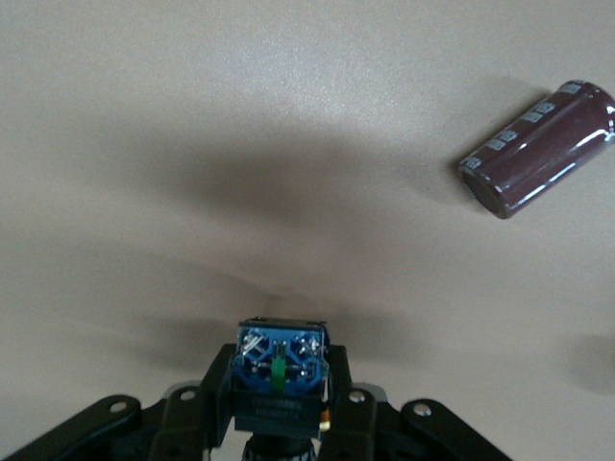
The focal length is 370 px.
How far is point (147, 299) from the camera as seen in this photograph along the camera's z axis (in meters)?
0.18

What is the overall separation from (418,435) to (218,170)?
0.406 ft

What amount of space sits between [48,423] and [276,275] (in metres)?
0.15

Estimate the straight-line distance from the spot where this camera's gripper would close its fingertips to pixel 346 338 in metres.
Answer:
0.04

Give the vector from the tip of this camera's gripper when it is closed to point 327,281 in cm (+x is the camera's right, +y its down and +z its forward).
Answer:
(1.9, -3.6, 1.3)

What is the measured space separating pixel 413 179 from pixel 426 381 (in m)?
0.11

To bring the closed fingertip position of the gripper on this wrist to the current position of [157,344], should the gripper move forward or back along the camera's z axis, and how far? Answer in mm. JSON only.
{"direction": "forward", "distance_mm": 21}

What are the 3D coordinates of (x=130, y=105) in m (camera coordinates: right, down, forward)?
(-0.075, -0.053, 0.154)

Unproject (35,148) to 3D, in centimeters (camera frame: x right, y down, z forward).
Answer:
(-11.8, -3.6, 15.8)

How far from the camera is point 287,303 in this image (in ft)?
0.59

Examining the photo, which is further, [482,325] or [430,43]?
[482,325]

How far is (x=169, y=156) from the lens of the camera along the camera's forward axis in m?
0.16

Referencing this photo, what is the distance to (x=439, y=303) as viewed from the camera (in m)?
0.18

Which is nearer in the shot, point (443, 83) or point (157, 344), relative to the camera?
point (443, 83)

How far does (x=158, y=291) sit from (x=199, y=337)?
0.03 metres

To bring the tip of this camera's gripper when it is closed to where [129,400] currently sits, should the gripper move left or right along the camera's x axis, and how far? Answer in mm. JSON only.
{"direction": "left", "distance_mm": 45}

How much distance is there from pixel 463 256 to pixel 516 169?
5.0 cm

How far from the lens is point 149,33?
147 mm

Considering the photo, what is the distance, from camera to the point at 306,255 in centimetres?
17.3

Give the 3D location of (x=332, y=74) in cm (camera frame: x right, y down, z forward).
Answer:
(0.9, -6.5, 15.2)

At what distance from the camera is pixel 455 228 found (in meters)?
0.17

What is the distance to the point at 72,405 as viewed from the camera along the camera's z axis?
0.637 feet

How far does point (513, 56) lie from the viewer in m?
0.15

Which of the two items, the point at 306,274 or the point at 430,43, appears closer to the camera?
the point at 430,43

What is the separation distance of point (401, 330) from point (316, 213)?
7.3 cm
